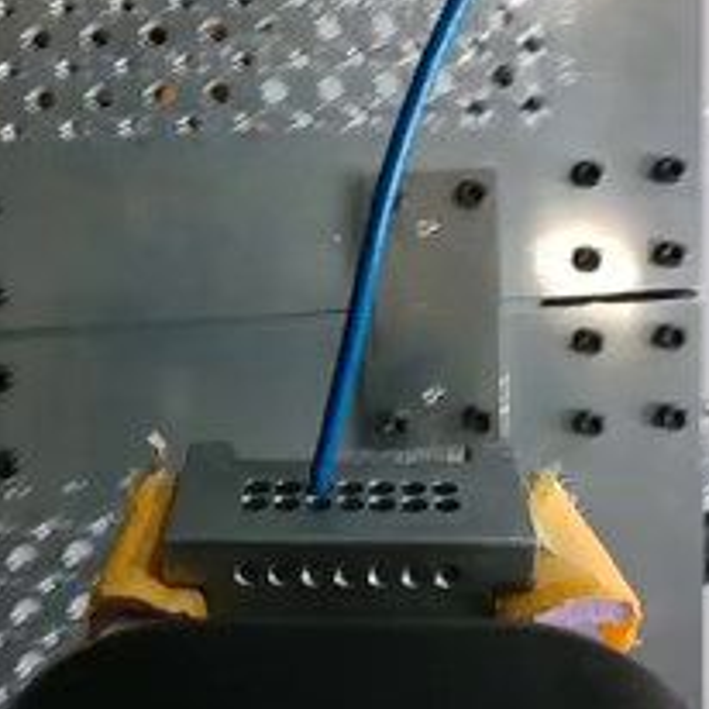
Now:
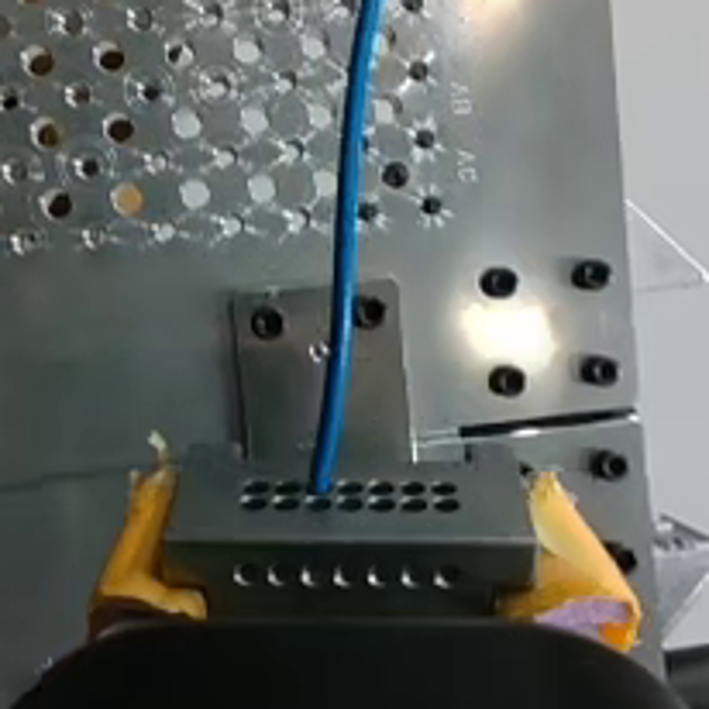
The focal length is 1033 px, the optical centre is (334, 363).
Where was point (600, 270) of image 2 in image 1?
[676, 165]
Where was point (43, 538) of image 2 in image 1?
[193, 370]
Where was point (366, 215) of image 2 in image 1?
[477, 109]
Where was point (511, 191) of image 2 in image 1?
[602, 95]
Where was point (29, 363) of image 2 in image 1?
[188, 224]
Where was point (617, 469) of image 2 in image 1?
[676, 340]
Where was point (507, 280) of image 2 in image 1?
[593, 172]
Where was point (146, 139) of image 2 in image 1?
[294, 38]
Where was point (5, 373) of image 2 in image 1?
[169, 232]
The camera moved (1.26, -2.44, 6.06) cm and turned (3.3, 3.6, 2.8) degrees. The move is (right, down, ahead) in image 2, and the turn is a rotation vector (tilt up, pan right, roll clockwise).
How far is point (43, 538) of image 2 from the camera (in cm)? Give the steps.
Match in image 1: (193, 370)
Lens distortion: small
Without the rotation = (193, 370) rotated by (-3.3, -3.6, -2.8) degrees = (128, 439)
Parallax in y = 439 − 538 = -99 px
Pixels from centre = 439 − 363 = 76 px
Depth = (focal length × move down − pixels from centre × move ahead) ÷ parallax = (1033 × (-2.44) − 76 × 6.06) ÷ (-99) = (-2520.52 − 460.56) ÷ (-99) = -2981.08 ÷ (-99) = 30.1 cm
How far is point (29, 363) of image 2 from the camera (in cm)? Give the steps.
Match in image 1: (188, 224)
Lens distortion: small
Without the rotation = (188, 224) rotated by (-3.3, -3.6, -2.8) degrees = (117, 292)
Parallax in x = 117 − 29 = 88 px
Pixels from centre = 117 − 334 = -217 px
Depth = (focal length × move right − pixels from centre × move ahead) ÷ parallax = (1033 × 1.26 − (-217) × 6.06) ÷ 88 = (1301.58 − (-1315.02)) ÷ 88 = 2616.6 ÷ 88 = 29.7 cm
